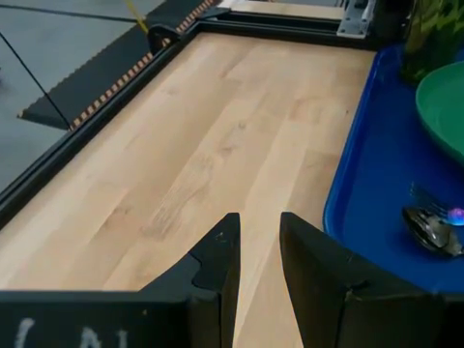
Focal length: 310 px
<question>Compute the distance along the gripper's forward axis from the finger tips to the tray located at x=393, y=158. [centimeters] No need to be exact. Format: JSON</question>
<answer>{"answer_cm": 27}</answer>
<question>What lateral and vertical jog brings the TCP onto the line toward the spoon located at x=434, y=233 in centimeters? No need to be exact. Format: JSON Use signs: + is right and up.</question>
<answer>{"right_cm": 18, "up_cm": -9}</answer>
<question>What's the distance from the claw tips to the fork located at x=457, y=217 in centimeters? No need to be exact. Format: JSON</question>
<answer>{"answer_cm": 30}</answer>
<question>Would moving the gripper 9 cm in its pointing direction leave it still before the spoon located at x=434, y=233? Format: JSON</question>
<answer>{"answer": true}</answer>
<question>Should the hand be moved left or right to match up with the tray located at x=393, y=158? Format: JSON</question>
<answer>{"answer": "right"}</answer>
